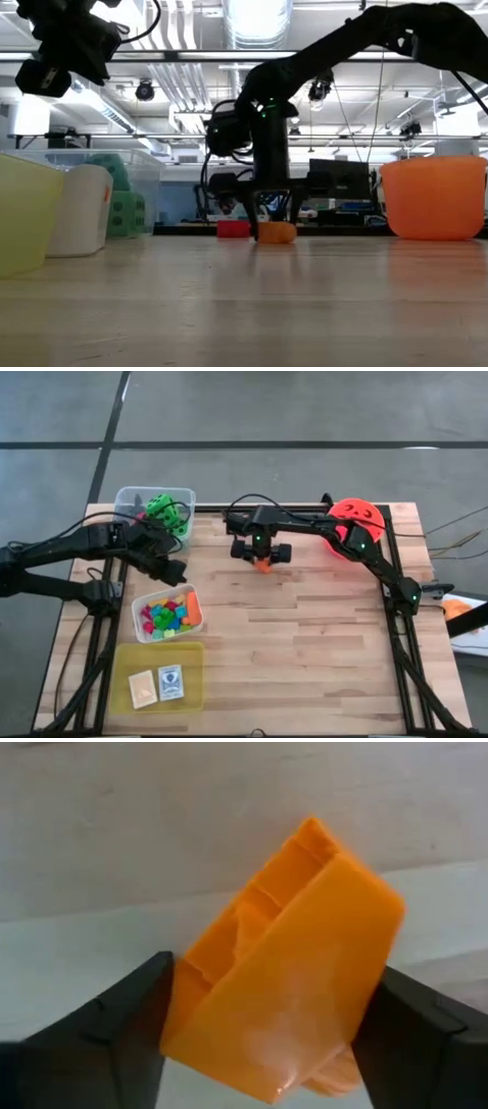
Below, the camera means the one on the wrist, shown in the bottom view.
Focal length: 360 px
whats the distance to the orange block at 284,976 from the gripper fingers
roughly 0.026 metres

